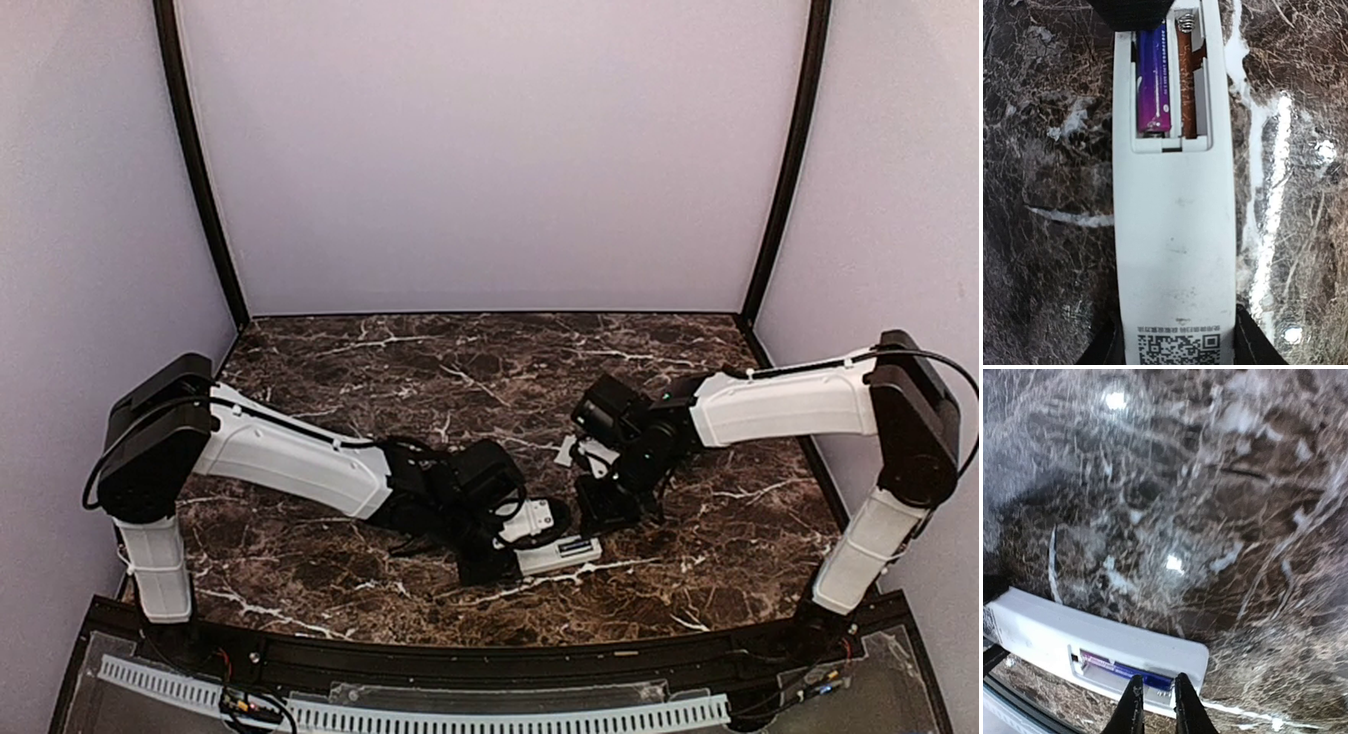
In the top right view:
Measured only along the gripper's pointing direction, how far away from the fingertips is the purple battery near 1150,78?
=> 25 millimetres
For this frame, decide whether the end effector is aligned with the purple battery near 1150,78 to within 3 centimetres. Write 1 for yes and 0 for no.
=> 0
